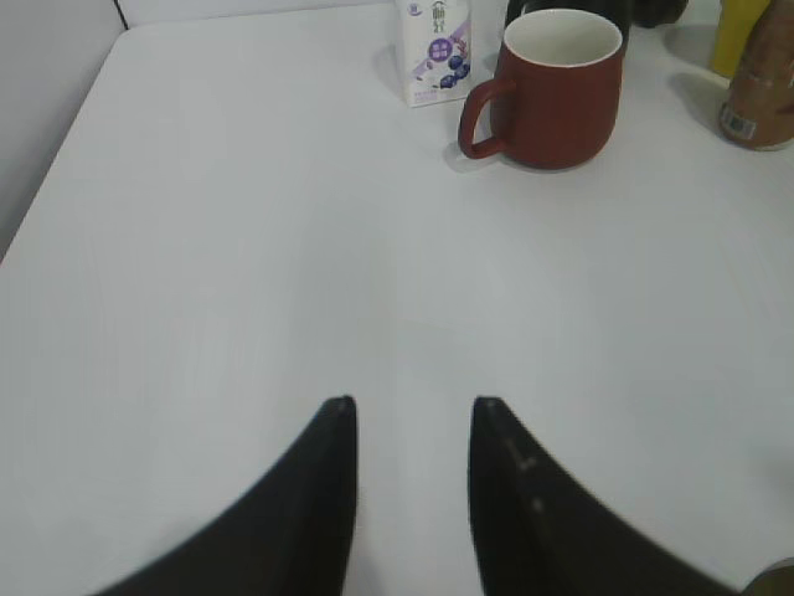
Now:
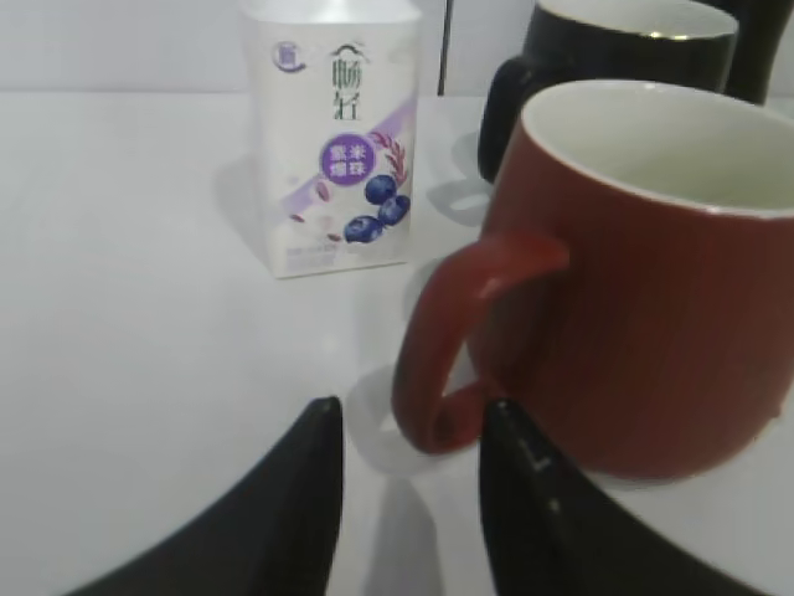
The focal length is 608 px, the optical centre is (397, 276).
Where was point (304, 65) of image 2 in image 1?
[421, 11]
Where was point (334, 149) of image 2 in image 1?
[434, 46]
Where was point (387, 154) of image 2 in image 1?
[457, 46]
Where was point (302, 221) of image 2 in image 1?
[421, 80]
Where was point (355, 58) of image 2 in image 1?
[442, 6]
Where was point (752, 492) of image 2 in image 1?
[596, 173]
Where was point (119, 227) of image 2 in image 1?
[336, 89]
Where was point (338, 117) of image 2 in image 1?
[435, 31]
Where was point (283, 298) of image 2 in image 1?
[414, 116]
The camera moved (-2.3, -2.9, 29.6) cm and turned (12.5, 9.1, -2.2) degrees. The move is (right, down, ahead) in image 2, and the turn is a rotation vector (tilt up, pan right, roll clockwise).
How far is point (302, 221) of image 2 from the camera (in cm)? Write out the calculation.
Match in image 1: (421, 80)
Lens distortion: small
With the camera's turn undone = (421, 80) rotated by (-12.5, -9.1, 2.2) degrees = (330, 218)
Shift in x = 330 − 302 = 28 px
Pixels from centre = 330 − 397 = -67 px
Depth = (focal length × move right − pixels from centre × move ahead) ÷ shift = (608 × (-2.3) − (-67) × 29.6) ÷ 28 = (-1398.4 − (-1983.2)) ÷ 28 = 584.8 ÷ 28 = 20.9 cm
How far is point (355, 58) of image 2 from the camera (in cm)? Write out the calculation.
Match in image 1: (442, 6)
Lens distortion: small
With the camera's turn undone = (442, 6) rotated by (-12.5, -9.1, 2.2) degrees = (352, 153)
Shift in y = 153 − 58 = 95 px
Pixels from centre = 153 − 276 = -123 px
Depth = (focal length × move down − pixels from centre × move ahead) ÷ shift = (608 × (-2.9) − (-123) × 29.6) ÷ 95 = (-1763.2 − (-3640.8)) ÷ 95 = 1877.6 ÷ 95 = 19.8 cm
